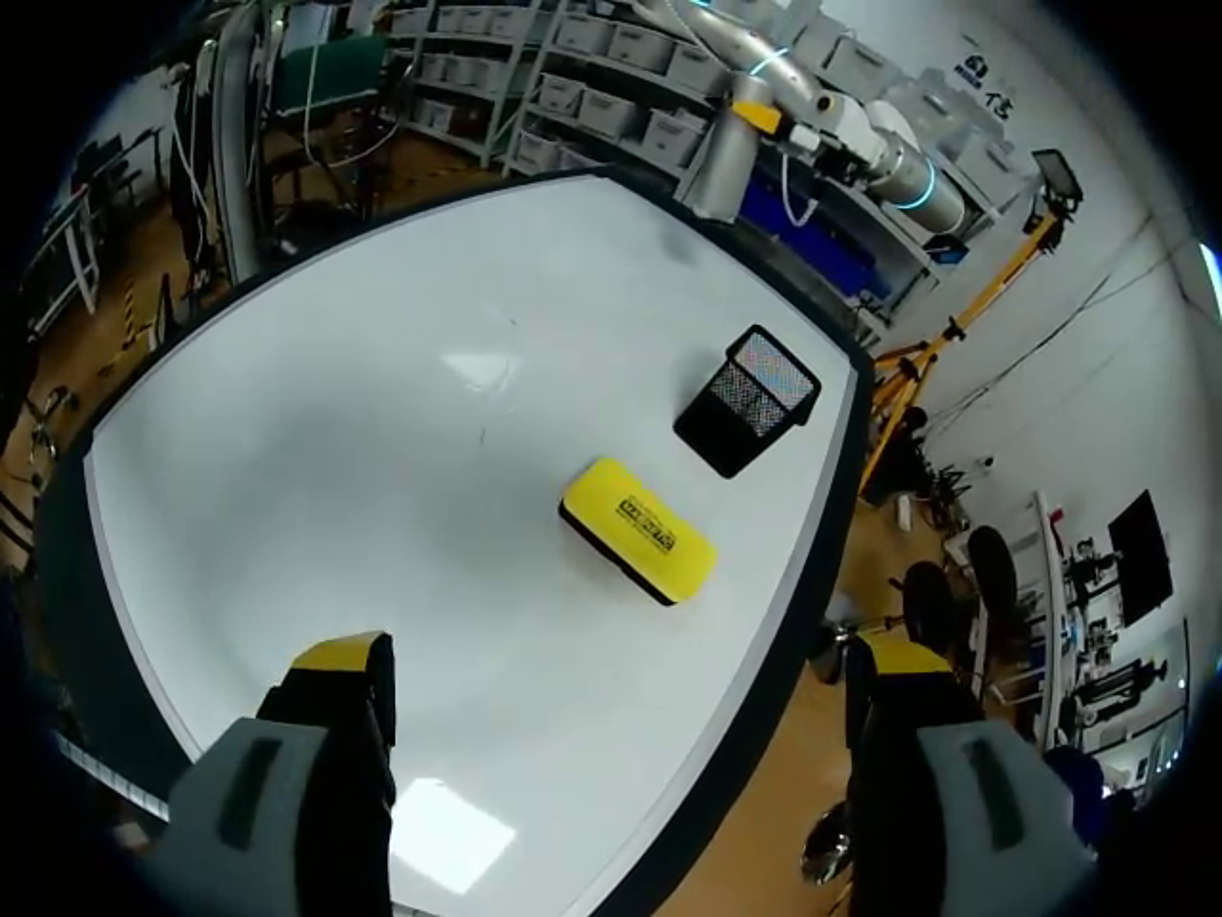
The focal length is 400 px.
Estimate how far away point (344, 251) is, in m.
0.322
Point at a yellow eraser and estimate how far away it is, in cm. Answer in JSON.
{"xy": [617, 514], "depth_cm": 26.5}
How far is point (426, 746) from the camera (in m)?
0.173
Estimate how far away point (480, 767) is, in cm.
17.9
